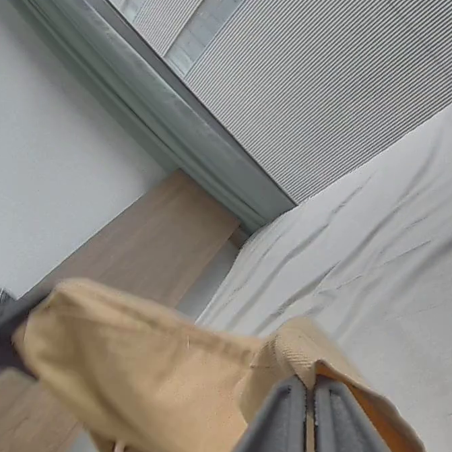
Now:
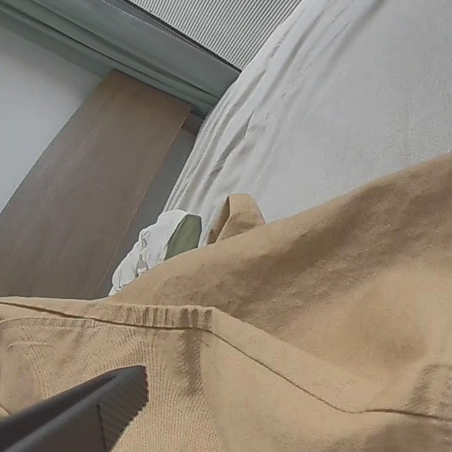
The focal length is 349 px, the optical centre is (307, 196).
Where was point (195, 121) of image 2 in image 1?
[241, 236]
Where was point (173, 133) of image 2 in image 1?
[219, 243]
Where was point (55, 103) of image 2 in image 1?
[121, 183]
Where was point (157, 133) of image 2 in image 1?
[206, 240]
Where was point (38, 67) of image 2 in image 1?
[114, 144]
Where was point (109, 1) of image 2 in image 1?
[195, 109]
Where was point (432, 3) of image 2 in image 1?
out of view
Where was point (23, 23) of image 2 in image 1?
[110, 100]
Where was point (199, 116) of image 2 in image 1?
[245, 232]
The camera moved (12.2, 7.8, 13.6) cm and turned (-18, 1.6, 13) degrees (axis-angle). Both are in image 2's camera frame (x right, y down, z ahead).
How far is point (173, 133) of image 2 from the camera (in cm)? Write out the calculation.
Match in image 1: (219, 243)
Lens distortion: too large to triangulate
Depth ≈ 136.4 cm
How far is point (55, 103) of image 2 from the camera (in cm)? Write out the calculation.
Match in image 1: (121, 183)
Lens distortion: too large to triangulate
Depth ≈ 117.9 cm
